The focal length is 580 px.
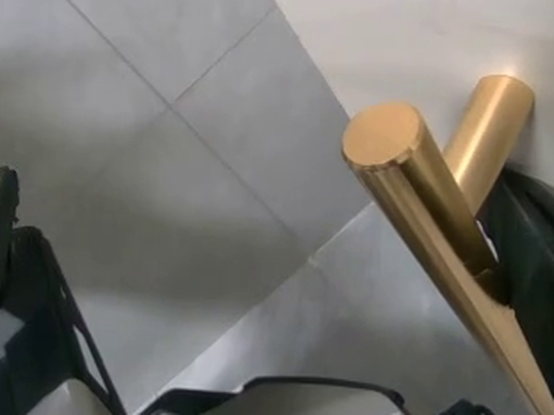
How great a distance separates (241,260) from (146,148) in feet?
0.779

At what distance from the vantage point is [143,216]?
70.0 centimetres

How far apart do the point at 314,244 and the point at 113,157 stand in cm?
32.8

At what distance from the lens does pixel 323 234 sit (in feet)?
2.722

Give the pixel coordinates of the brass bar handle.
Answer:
[444, 216]

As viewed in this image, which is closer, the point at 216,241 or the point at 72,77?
the point at 72,77

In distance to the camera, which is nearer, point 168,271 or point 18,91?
point 18,91

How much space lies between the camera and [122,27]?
0.546 m

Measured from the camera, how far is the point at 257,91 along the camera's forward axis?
648mm

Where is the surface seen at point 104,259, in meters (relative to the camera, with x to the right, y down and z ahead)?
(-0.218, 0.066, 0.721)

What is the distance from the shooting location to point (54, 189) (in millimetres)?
630

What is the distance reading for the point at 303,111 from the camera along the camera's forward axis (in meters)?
0.686

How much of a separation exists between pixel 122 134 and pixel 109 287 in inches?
9.29

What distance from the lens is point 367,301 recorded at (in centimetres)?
87.0

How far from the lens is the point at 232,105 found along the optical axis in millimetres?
648

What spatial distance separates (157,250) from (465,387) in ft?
1.359

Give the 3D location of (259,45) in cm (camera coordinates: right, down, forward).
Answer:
(-1.9, -17.0, 61.3)
